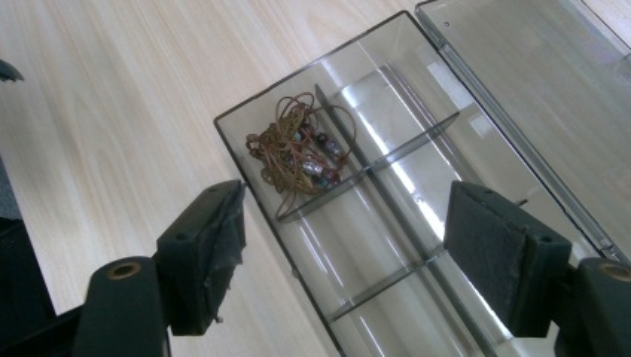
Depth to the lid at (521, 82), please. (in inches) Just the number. 8
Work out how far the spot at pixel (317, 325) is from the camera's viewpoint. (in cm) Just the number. 19
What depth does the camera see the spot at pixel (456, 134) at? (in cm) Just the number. 20
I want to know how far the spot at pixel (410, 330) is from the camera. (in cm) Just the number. 18
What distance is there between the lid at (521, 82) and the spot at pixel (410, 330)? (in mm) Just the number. 169
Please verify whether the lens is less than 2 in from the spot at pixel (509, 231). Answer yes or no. no
